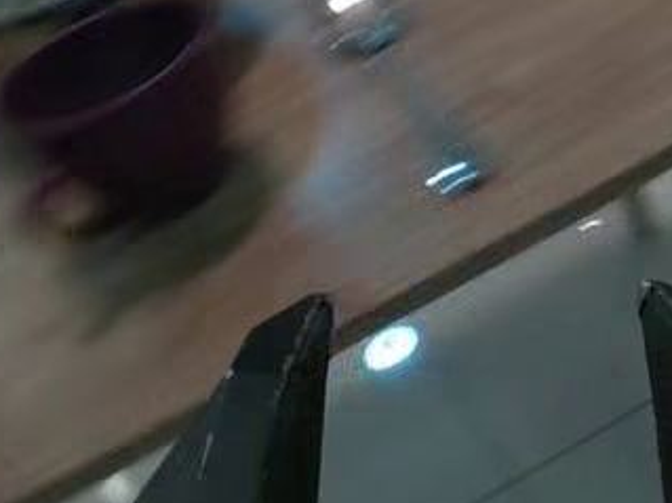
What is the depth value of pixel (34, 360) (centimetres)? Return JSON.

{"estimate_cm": 34.8}

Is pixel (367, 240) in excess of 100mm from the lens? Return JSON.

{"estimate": true}

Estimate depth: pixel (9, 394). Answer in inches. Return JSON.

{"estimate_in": 13.4}

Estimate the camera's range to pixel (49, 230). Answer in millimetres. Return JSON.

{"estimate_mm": 413}

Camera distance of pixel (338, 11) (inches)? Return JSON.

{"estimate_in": 18.5}

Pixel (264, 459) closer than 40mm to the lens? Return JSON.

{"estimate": false}

